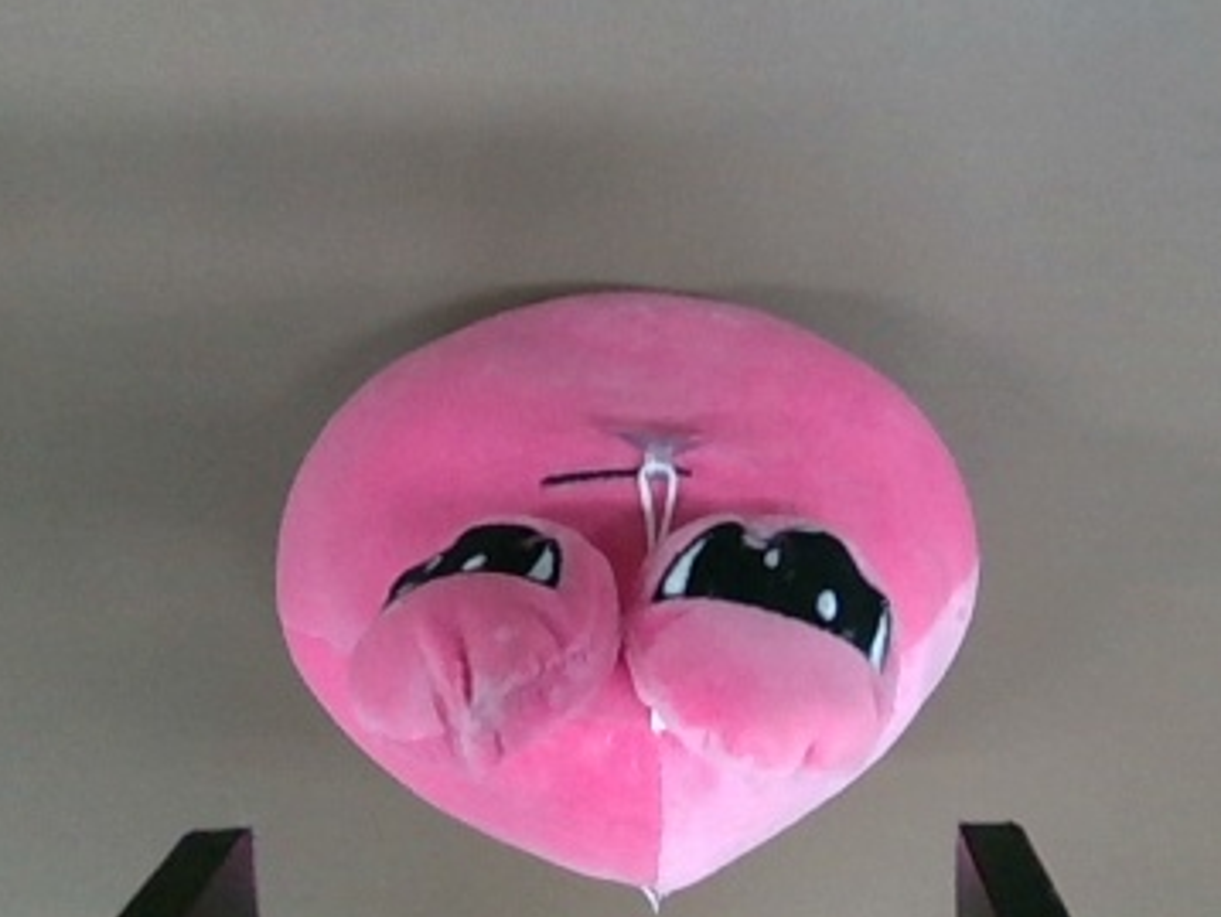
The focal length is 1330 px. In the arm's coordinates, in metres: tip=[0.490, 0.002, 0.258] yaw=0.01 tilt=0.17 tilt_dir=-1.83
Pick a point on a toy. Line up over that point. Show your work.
Toy: at (629, 560)
Where the gripper would land: (668, 467)
Offset right in the image ≈ -0.007 m
Offset up in the image ≈ -0.011 m
Image right, in the arm's axes = (cos(yaw), sin(yaw)) = (cos(0.01), sin(0.01)) = (1.000, 0.010)
Image up, in the arm's axes = (-sin(yaw), cos(yaw)) = (-0.010, 1.000)
Move = offset right × image right + offset up × image up = -0.007 × (1.000, 0.010) + (-0.011) × (-0.010, 1.000) = (-0.007, -0.011) m
New position = tip + move = (0.490, 0.002) + (-0.007, -0.011) = (0.483, -0.009) m
Length of the move = √((-0.007)² + (-0.011)²) = 0.013 m
Lined up to begin with (within 0.02 m)? 0.013 < 0.02, so yes
